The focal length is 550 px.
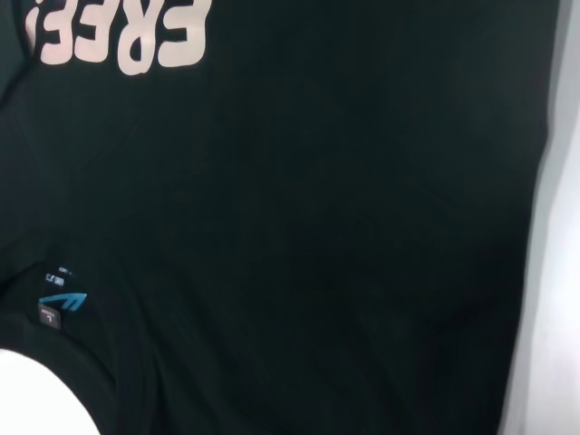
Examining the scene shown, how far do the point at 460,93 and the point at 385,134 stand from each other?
33 mm

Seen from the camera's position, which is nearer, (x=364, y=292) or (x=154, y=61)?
(x=364, y=292)

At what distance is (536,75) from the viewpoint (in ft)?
0.641

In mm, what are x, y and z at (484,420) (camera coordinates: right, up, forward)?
(66, -71, 195)

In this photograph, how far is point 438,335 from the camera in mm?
206

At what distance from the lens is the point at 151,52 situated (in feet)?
1.017

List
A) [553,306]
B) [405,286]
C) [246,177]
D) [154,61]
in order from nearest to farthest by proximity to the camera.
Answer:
[553,306]
[405,286]
[246,177]
[154,61]

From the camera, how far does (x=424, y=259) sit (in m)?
0.211

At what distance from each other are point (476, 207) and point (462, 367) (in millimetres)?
59

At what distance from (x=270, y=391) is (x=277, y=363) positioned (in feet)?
0.041

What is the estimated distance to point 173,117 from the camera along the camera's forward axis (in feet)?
0.969

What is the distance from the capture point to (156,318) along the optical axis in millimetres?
286

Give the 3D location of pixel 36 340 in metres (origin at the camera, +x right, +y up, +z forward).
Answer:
(-0.158, -0.074, 0.339)

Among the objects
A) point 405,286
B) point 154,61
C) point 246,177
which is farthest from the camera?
point 154,61

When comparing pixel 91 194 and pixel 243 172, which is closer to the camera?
pixel 243 172

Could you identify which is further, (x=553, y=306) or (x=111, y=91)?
(x=111, y=91)

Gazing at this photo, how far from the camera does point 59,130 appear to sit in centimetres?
35.1

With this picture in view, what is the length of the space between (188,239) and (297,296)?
0.072 m

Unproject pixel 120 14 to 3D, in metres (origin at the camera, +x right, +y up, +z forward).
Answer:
(-0.103, 0.122, 0.329)

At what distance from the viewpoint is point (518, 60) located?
7.83 inches

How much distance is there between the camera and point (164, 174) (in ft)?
0.967

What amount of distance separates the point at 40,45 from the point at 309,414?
302 mm

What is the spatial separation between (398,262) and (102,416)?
0.617ft
